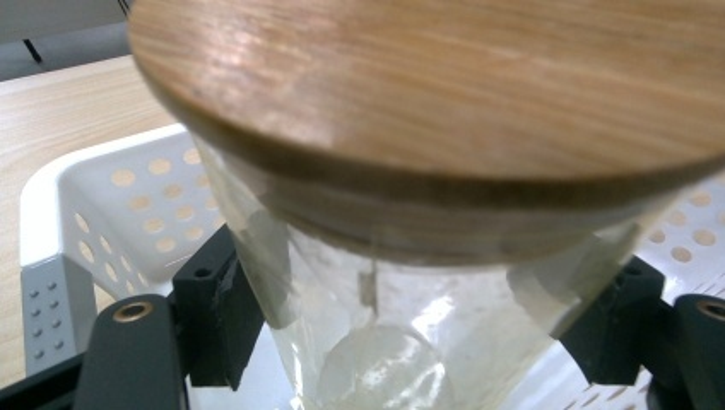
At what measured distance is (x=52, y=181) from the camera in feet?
0.422

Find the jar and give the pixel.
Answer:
(411, 281)

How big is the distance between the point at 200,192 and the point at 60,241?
2.54 inches

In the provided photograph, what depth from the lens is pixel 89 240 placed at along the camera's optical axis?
0.443ft

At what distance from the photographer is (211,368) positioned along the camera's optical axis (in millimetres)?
70

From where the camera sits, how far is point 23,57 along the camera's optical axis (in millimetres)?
1432

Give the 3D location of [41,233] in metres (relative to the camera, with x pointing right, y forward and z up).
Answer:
(-0.100, 0.115, -0.009)

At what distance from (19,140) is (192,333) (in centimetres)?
27.9

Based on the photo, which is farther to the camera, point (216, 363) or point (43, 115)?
point (43, 115)

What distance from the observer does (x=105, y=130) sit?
259 mm

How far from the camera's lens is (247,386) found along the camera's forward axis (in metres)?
0.157

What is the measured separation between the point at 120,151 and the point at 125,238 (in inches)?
1.82

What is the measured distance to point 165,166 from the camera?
0.155 metres

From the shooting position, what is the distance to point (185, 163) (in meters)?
0.159

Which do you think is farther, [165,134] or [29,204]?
[165,134]

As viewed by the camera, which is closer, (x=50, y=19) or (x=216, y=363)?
(x=216, y=363)

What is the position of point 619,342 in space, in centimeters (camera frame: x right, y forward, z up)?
(4.9, 7.0, -2.6)

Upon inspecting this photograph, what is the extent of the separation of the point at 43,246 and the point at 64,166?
0.120 feet
